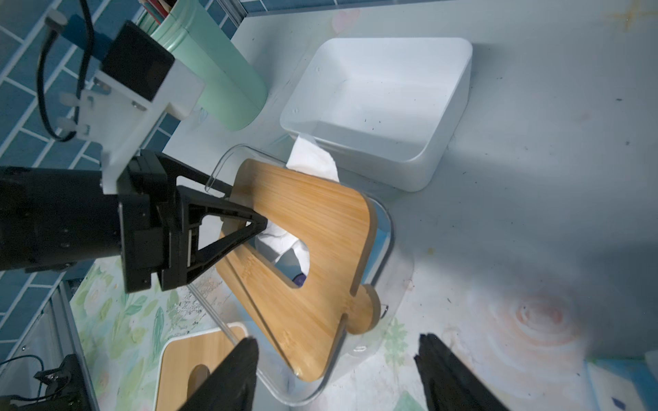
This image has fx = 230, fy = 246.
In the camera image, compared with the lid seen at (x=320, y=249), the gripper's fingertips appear lower.
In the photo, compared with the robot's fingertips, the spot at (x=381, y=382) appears lower.
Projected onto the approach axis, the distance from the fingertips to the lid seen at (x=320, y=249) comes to 56 mm.
